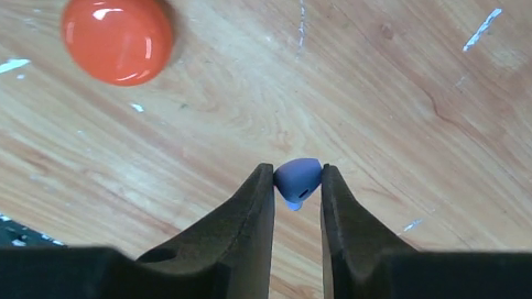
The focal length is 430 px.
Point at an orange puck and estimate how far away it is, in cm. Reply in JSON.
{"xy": [116, 30], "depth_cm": 18.9}
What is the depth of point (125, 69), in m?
0.20
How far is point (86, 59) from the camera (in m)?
0.20
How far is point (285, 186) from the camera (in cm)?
13.6
